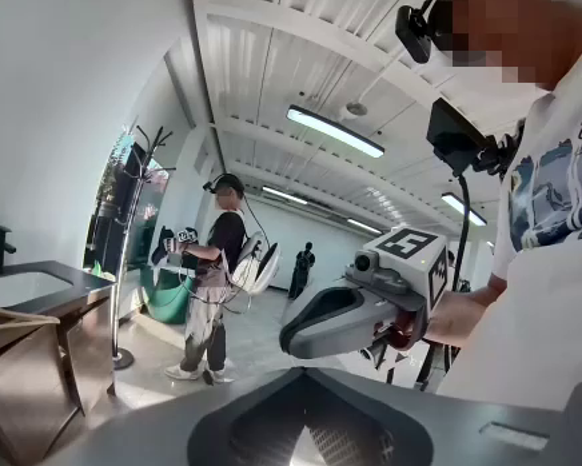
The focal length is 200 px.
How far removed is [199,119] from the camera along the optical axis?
2510 millimetres

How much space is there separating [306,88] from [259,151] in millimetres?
1810

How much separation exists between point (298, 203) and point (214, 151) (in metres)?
2.003

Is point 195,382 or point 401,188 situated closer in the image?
point 195,382

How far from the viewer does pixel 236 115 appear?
2710mm

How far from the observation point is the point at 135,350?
48.00 inches

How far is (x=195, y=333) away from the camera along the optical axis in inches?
46.19

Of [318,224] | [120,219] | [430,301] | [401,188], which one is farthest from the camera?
[318,224]

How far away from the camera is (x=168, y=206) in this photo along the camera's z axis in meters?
2.598

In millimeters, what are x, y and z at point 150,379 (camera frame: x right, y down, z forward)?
(-959, 916, 964)

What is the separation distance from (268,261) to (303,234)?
2.782 m

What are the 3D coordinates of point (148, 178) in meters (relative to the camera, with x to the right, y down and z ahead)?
(-0.945, -0.396, 1.226)

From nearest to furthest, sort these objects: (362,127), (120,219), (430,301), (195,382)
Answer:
(430,301), (195,382), (120,219), (362,127)

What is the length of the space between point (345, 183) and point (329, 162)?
839mm

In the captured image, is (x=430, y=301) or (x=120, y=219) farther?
(x=120, y=219)

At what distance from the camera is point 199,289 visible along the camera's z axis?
50.40 inches

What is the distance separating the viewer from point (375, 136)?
234.8 cm

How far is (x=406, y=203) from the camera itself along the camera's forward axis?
358.7 cm

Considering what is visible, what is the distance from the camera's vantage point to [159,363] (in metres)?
1.181

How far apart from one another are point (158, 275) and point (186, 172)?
156.0cm

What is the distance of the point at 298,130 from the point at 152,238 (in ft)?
7.980

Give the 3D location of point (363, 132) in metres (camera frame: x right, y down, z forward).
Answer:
(0.866, -1.256, 2.345)

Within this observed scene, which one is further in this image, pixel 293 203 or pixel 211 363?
pixel 293 203
